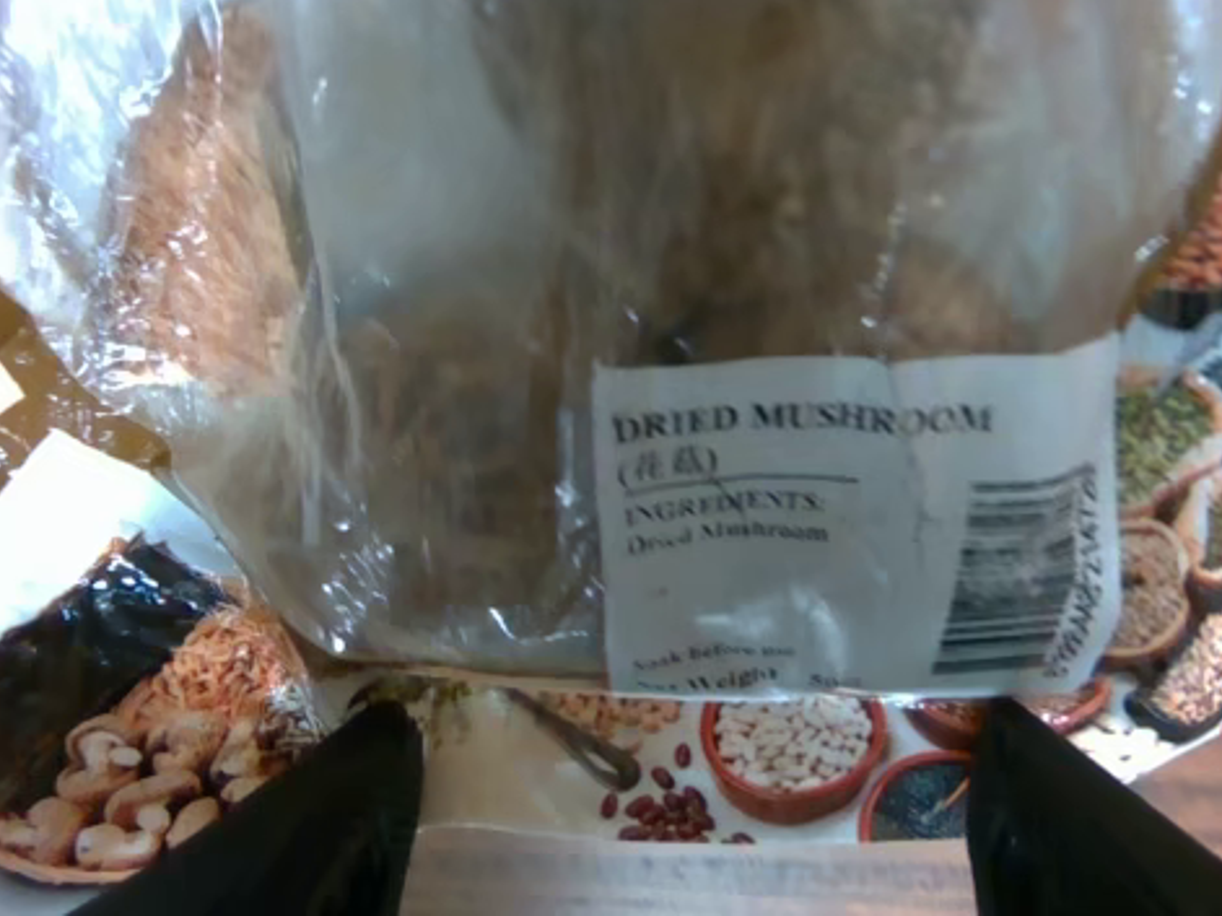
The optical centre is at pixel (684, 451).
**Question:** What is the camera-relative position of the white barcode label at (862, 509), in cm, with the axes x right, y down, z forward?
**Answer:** (1.5, 0.5, 7.2)

